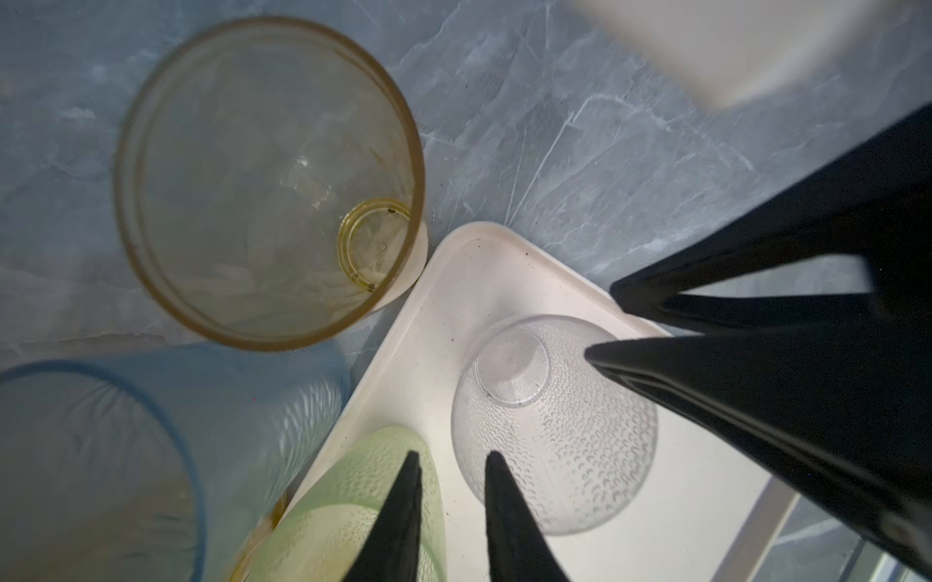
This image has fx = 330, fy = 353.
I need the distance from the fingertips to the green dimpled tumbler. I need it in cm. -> Approx. 7.4 centimetres.
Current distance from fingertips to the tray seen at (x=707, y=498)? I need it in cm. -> Approx. 22.3 centimetres.
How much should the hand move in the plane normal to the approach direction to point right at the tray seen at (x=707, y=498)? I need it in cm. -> Right by 16.9 centimetres, down by 12.7 centimetres.
